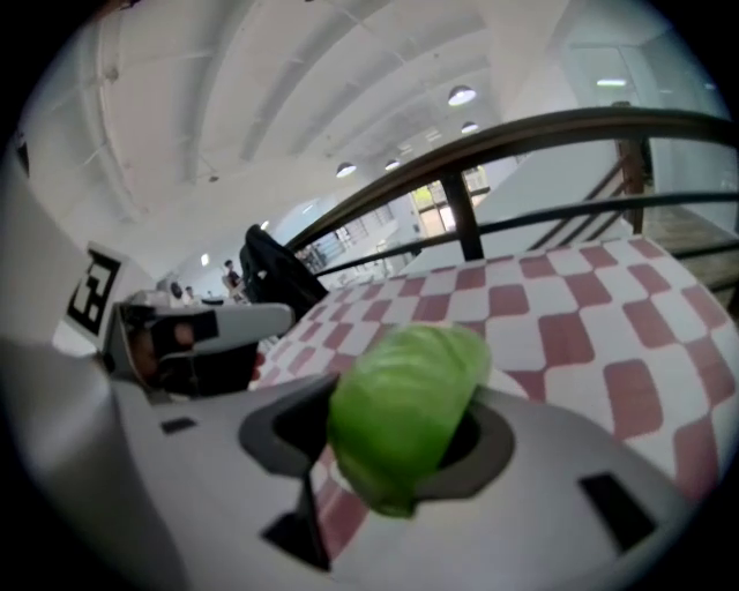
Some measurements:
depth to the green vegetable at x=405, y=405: 68 mm
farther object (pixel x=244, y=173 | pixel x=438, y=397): pixel x=244, y=173
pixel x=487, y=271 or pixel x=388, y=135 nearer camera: pixel x=487, y=271
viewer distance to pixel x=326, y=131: 3381 mm
